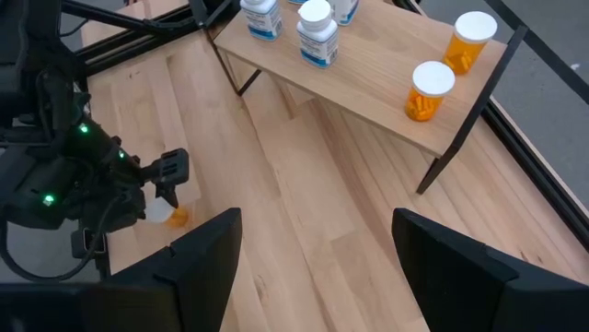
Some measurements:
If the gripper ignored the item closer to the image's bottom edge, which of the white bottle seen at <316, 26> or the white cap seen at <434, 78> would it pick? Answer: the white bottle
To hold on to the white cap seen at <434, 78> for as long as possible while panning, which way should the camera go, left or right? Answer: right
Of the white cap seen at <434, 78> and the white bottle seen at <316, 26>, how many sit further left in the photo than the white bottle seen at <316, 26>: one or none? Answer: none
